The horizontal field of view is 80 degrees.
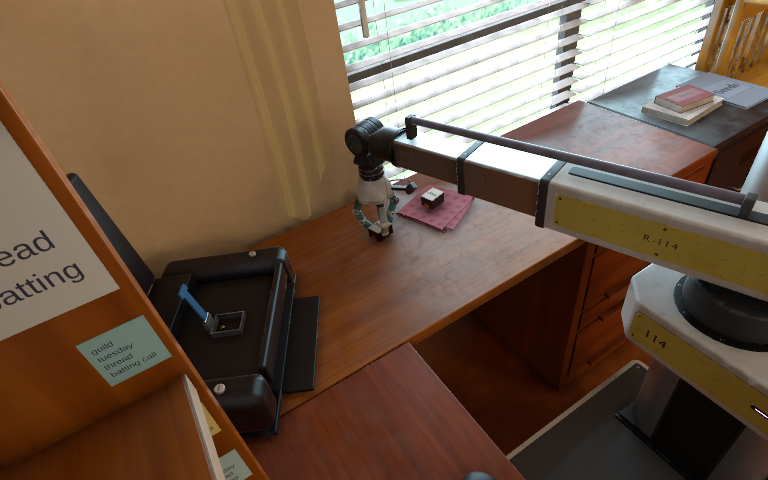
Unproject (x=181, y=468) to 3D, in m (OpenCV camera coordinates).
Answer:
(-0.169, 0.190, 0.383)

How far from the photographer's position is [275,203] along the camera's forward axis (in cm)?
123.0

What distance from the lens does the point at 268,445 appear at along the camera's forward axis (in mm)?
790

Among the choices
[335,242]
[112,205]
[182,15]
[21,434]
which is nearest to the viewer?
[21,434]

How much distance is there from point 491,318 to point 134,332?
1552 mm

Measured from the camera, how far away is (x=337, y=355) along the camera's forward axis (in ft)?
3.003

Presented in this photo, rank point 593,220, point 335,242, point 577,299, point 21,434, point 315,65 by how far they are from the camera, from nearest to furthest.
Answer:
1. point 21,434
2. point 593,220
3. point 315,65
4. point 335,242
5. point 577,299

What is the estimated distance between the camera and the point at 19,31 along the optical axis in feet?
2.596

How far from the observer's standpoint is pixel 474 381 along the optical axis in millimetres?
1680

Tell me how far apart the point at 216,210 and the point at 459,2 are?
3.875 m

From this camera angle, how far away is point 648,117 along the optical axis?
148.5 cm

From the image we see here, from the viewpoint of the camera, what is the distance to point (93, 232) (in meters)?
0.343

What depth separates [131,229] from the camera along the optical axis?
1064mm

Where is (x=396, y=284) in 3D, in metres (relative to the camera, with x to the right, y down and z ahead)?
(0.028, 0.101, 1.044)

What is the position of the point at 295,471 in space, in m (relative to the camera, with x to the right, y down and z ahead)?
(-0.144, 0.378, 0.750)

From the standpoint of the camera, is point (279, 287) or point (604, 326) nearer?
point (279, 287)

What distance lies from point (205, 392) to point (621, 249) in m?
0.607

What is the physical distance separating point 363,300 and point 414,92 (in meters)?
2.982

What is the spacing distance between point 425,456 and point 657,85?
1.571m

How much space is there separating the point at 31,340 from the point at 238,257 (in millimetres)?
659

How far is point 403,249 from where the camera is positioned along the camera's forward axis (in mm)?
1132

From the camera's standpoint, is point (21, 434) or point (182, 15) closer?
point (21, 434)

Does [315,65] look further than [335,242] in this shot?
No
